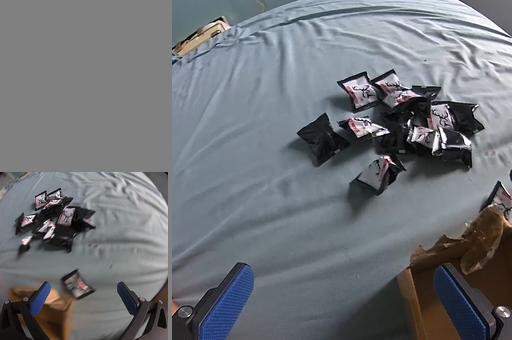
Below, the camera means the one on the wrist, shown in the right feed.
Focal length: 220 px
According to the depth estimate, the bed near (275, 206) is three hundred ten millimetres from the camera.
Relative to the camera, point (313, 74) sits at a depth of four hundred forty millimetres.
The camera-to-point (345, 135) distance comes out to three hundred fifty-three millimetres.
